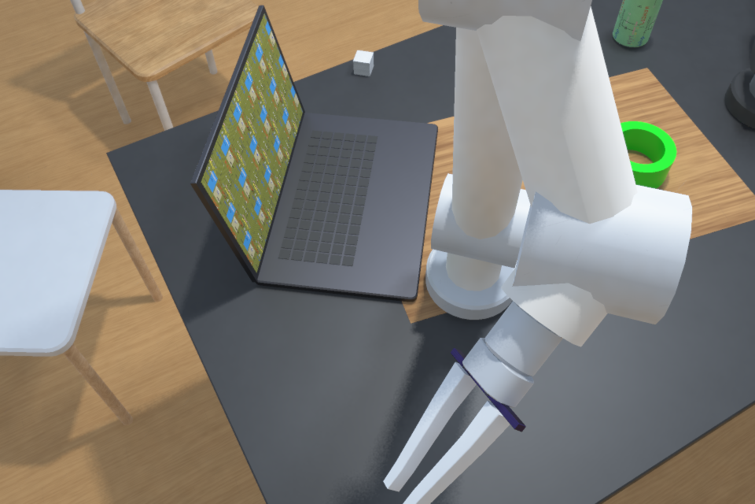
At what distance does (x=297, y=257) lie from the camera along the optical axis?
1.015 metres

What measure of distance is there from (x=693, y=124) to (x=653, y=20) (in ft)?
0.718

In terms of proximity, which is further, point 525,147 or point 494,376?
point 494,376

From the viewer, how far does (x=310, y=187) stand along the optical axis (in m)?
1.093

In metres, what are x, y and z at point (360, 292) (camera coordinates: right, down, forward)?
(-0.024, 0.058, 0.982)

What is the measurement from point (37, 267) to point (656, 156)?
1.315 m

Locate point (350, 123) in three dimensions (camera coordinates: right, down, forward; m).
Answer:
(-0.046, -0.219, 1.175)

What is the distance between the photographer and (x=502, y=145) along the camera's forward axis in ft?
2.055

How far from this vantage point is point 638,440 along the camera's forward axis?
34.03 inches

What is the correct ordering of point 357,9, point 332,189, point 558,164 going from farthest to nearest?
point 357,9
point 332,189
point 558,164

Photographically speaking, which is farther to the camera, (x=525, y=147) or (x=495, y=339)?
(x=495, y=339)

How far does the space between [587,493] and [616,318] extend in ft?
0.829

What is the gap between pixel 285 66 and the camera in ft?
3.636

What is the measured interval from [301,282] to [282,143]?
0.240 meters

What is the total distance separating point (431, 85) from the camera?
4.082ft

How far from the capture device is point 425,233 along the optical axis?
1054 mm

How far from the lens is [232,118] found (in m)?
0.921
